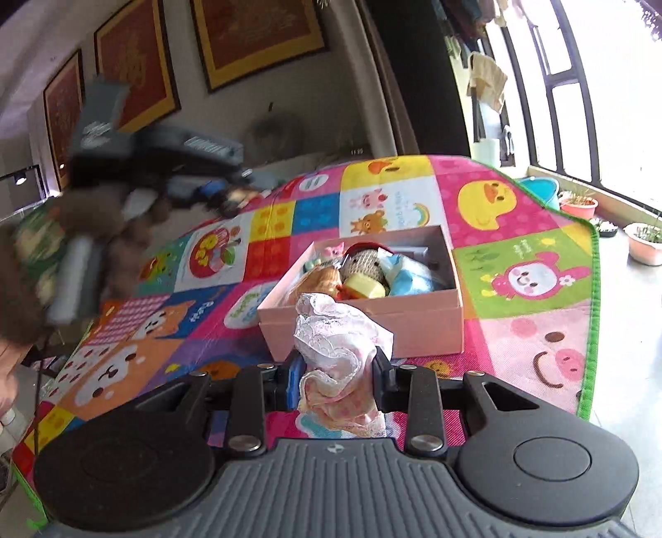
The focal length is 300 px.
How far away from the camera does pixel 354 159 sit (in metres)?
1.173

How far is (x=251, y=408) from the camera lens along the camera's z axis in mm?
70

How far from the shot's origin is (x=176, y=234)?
1496 mm

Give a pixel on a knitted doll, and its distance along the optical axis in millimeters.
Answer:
[364,260], 365 millimeters

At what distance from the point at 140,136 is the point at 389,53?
101.2cm

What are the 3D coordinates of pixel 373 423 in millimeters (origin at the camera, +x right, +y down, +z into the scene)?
(17, 63, 124)

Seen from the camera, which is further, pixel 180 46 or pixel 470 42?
pixel 470 42

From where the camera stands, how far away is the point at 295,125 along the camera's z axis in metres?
1.339

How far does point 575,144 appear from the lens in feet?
6.460

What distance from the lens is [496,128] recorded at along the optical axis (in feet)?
9.667

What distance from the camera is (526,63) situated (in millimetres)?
2216

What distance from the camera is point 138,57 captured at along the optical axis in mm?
1290

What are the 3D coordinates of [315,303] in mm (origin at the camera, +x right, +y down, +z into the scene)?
(-9, 11, 137)

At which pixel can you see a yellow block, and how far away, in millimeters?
(366,285), 276 millimeters

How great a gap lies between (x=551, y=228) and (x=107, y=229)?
57.7 centimetres

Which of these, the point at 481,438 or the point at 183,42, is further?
the point at 183,42

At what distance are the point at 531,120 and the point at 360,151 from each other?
291.9 cm

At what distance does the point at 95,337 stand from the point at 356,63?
109.0 centimetres

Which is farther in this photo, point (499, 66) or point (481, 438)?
point (499, 66)

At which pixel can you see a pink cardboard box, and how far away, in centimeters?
(424, 331), 26.7 centimeters
